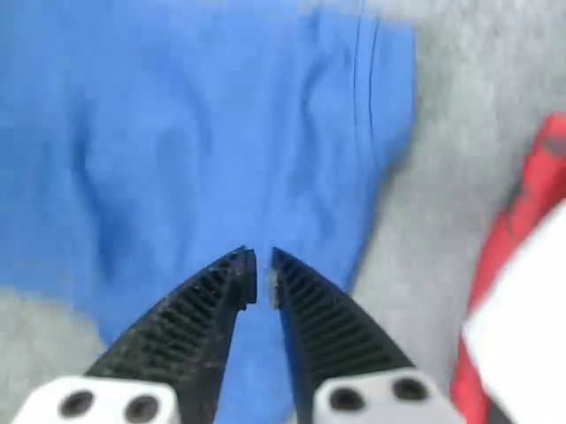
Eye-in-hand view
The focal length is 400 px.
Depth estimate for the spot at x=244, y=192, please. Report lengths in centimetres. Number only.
19.9
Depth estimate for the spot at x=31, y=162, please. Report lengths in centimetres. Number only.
19.8
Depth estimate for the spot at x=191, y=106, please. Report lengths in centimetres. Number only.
19.2
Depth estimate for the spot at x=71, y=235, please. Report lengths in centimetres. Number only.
20.3
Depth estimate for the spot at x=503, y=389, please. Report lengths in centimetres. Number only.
13.6
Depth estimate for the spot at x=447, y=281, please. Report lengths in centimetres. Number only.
20.3
